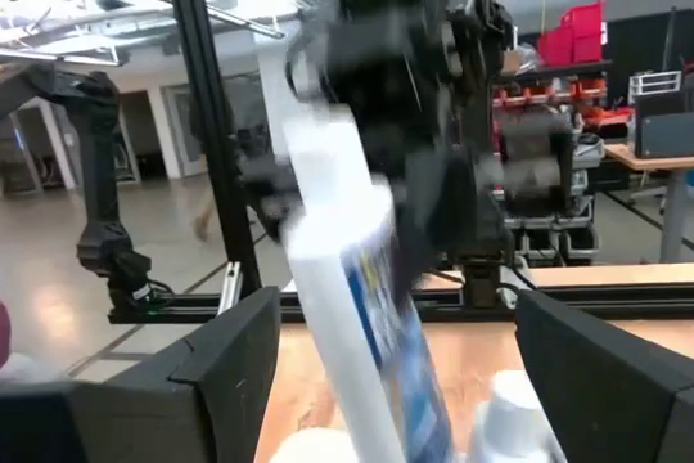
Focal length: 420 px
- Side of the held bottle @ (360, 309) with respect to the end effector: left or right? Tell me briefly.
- Left, I think.
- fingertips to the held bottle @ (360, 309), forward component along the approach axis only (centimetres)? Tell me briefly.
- Around 0.5 cm to go.
